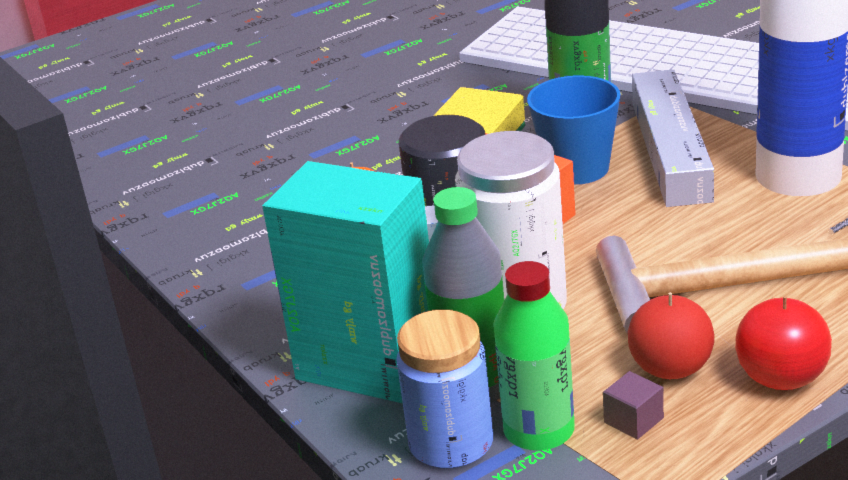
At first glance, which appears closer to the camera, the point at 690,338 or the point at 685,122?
the point at 690,338

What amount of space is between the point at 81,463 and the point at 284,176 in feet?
2.260

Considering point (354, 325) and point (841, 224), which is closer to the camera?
point (354, 325)

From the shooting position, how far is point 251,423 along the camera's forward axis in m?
2.565

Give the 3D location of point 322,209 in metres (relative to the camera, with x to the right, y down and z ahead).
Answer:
(-0.072, -0.022, 1.007)

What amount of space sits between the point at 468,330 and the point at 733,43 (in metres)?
0.660

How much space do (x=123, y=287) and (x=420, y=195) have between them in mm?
2062

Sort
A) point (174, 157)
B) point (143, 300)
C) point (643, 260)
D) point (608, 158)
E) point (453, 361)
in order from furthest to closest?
point (143, 300)
point (174, 157)
point (608, 158)
point (643, 260)
point (453, 361)

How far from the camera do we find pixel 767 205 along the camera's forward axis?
1250mm

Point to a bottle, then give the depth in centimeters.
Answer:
(534, 361), 96.6 centimeters

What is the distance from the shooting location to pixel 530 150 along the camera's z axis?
1082 millimetres

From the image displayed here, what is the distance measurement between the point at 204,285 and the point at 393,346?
0.262 meters

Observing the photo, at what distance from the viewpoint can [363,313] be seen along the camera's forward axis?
1035 millimetres

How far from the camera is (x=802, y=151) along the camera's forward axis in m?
1.232

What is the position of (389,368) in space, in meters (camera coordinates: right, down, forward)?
(-0.026, 0.096, 1.054)

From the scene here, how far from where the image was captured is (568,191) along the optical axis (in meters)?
1.248

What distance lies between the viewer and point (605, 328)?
1.122 meters

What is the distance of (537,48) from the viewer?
1.532 m

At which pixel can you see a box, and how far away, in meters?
(348, 272), 1.019 meters
